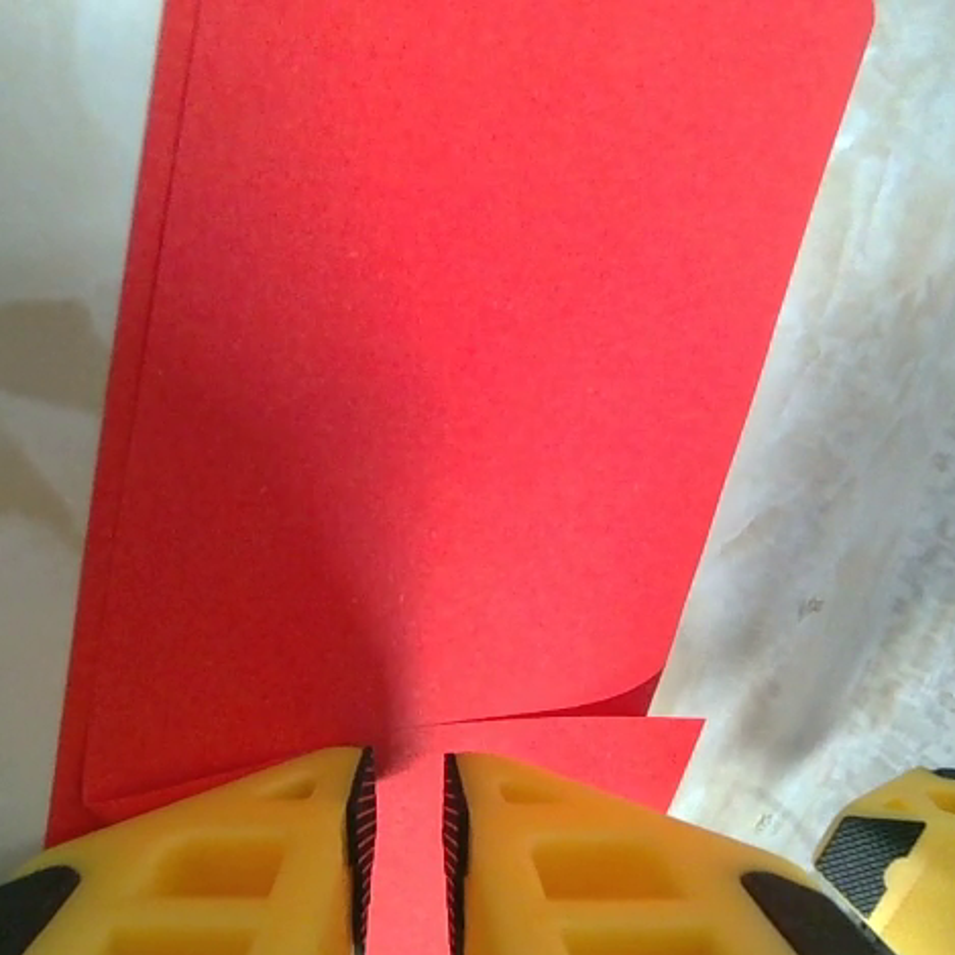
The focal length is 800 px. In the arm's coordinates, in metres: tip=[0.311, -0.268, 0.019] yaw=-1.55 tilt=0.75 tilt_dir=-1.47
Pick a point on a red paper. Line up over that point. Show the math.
Red paper: pixel (457, 408)
Going straight down, the gripper lands at: (384, 768)
Offset right in the image ≈ 0.010 m
Offset up in the image ≈ 0.044 m
Image right, in the arm's axes = (cos(yaw), sin(yaw)) = (cos(-1.55), sin(-1.55)) = (0.021, -1.000)
Image up, in the arm's axes = (-sin(yaw), cos(yaw)) = (1.000, 0.021)
Move = offset right · image right + offset up · image up = 0.010 · (0.021, -1.000) + 0.044 · (1.000, 0.021) = (0.044, -0.009) m
New position = tip + move = (0.311, -0.268) + (0.044, -0.009) = (0.355, -0.277) m
Length of the move = √(0.044² + (-0.009)²) = 0.045 m
Lined up to begin with (within 0.02 m)? 0.045 ≥ 0.02, so no
